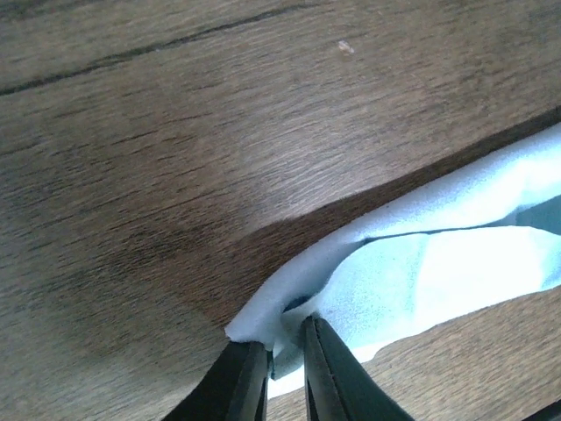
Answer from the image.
Guess how far the light blue cloth at pixel column 421, row 272 is from the lens. [meters] Format: JSON
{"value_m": 0.093}

So how far is the light blue cloth at pixel column 421, row 272 from the brown wooden desk at pixel column 175, row 132 in meters? Format: JSON
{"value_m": 0.072}

Which of the spot at column 536, row 104 and the brown wooden desk at pixel column 175, row 132 is the camera farther from? Format: JSON
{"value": "spot at column 536, row 104"}

How far from the spot at column 49, row 98 is the spot at column 104, row 78 in meters? Format: JSON
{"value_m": 0.011}

Find the distance between the spot at column 230, row 275 and the camera. [meters] Format: JSON
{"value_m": 0.089}

Compute the norm of the vector from the spot at column 116, row 133 to the spot at column 230, row 275. [meters] Format: JSON
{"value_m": 0.043}

